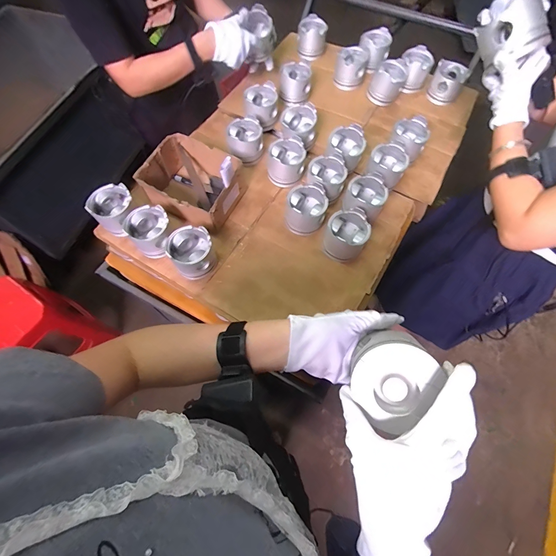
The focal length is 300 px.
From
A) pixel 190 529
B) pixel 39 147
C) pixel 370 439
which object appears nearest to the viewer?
pixel 190 529

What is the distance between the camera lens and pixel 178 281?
65.3 cm

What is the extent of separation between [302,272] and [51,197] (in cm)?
116.5

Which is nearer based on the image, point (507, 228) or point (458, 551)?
point (507, 228)

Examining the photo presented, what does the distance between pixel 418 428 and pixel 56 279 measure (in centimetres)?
172.4

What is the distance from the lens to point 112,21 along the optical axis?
77.4 centimetres

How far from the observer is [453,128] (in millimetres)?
830

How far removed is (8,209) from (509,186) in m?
1.543

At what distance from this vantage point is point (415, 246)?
936 millimetres

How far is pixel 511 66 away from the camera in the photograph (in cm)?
50.2

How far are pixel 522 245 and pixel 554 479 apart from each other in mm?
1364

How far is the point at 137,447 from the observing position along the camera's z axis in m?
0.232

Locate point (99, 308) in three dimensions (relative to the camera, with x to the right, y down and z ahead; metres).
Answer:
(-0.928, 0.161, 1.540)

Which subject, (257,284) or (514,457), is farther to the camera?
(514,457)

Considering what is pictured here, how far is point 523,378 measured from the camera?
1390 millimetres

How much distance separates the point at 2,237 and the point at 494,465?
231.3cm

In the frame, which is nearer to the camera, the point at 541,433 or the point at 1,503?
the point at 1,503

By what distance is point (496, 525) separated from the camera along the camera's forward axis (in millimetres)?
1182

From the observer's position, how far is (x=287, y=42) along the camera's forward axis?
99.1 cm

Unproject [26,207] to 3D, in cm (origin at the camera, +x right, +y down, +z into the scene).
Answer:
(-97.9, -27.4, 115.3)

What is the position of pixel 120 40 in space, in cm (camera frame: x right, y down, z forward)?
(-43.5, -65.9, 82.0)

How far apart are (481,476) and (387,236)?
1.264 metres

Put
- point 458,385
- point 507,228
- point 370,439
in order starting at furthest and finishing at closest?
point 507,228 → point 370,439 → point 458,385
